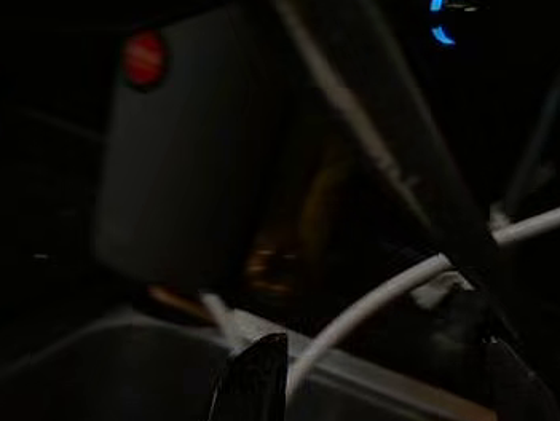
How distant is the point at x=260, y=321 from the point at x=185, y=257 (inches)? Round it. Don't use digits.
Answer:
Three inches.
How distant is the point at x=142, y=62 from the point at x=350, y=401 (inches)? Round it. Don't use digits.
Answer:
Eleven inches.
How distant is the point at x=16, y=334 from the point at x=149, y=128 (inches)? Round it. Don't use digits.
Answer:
Six inches.
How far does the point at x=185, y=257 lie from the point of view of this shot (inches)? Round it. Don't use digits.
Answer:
Nineteen inches.
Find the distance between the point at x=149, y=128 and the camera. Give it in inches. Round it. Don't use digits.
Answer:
Eighteen inches.
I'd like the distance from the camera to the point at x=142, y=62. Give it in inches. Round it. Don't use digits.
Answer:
Seventeen inches.
